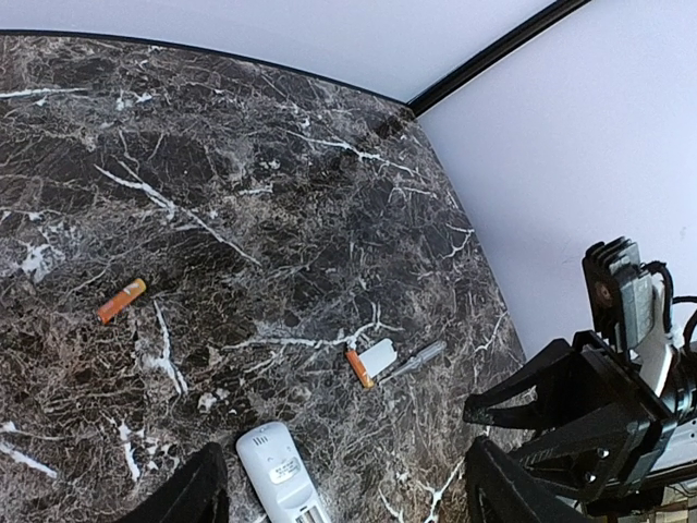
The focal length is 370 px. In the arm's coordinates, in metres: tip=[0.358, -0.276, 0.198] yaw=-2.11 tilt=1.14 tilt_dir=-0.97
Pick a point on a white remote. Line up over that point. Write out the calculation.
White remote: pixel (272, 462)
Going straight down, the gripper lands at: (162, 452)
Offset right in the picture ≈ 0.076 m
Offset up in the picture ≈ 0.001 m
Picture right, in the arm's axes = (cos(yaw), sin(yaw)) = (cos(-2.11), sin(-2.11)) = (-0.513, -0.858)
Picture up, in the arm's axes = (-sin(yaw), cos(yaw)) = (0.858, -0.513)
Move = offset right × picture right + offset up × picture up = 0.076 × (-0.513, -0.858) + 0.001 × (0.858, -0.513) = (-0.038, -0.066) m
Target = tip + move = (0.358, -0.276) + (-0.038, -0.066) = (0.320, -0.342) m
Distance to move = √((-0.038)² + (-0.066)²) = 0.076 m
Lined up to begin with (within 0.02 m)? 0.076 ≥ 0.02, so no
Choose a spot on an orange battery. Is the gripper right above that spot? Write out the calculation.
Orange battery: pixel (117, 304)
Going straight down, the gripper lands at: (162, 452)
Offset right in the picture ≈ -0.051 m
Offset up in the picture ≈ 0.093 m
Picture right, in the arm's axes = (cos(yaw), sin(yaw)) = (cos(-2.11), sin(-2.11)) = (-0.513, -0.858)
Picture up, in the arm's axes = (-sin(yaw), cos(yaw)) = (0.858, -0.513)
Move = offset right × picture right + offset up × picture up = -0.051 × (-0.513, -0.858) + 0.093 × (0.858, -0.513) = (0.106, -0.004) m
Target = tip + move = (0.358, -0.276) + (0.106, -0.004) = (0.464, -0.280) m
Distance to move = √(0.106² + (-0.004)²) = 0.106 m
Lined up (within 0.02 m)? 0.106 ≥ 0.02, so no
